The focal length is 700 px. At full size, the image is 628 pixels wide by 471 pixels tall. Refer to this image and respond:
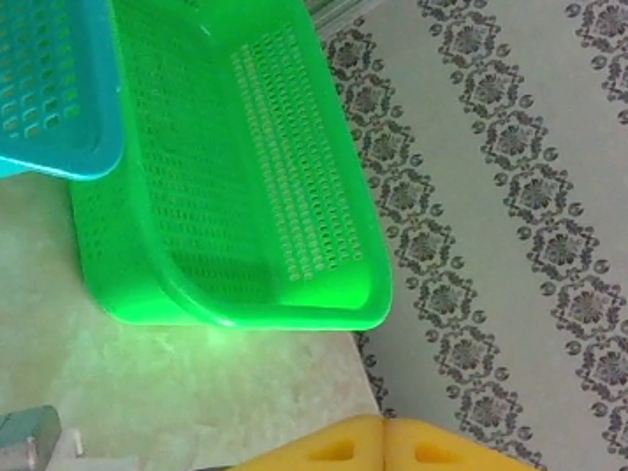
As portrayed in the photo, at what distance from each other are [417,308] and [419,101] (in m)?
0.222

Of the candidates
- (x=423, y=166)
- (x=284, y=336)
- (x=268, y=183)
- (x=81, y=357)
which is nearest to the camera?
(x=81, y=357)

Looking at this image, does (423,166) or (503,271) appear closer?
(503,271)

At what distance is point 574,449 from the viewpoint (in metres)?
0.637

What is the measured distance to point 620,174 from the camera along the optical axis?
0.619 m

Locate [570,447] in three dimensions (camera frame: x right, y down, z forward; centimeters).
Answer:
(24.2, 19.9, 63.9)

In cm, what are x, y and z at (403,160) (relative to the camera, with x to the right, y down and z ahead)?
(9.8, -8.2, 74.6)

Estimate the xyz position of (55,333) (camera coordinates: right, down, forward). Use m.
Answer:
(-0.150, 0.057, 0.423)

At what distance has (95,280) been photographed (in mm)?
440

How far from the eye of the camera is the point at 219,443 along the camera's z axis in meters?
0.488

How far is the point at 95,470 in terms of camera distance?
21.5cm

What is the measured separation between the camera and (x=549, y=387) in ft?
2.138

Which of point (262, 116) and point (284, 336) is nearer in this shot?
point (284, 336)

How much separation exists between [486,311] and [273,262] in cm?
22.9

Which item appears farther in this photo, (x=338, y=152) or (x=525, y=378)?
(x=525, y=378)

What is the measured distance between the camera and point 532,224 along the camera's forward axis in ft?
2.183

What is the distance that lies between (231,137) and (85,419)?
30.5 centimetres

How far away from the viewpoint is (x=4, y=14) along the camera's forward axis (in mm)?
421

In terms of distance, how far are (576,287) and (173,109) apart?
401mm

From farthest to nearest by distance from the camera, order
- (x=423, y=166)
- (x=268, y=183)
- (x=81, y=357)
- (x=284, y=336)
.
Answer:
(x=423, y=166), (x=268, y=183), (x=284, y=336), (x=81, y=357)

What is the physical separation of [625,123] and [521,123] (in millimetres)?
100

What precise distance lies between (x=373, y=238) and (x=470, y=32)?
0.271 meters

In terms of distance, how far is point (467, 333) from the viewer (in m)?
0.700
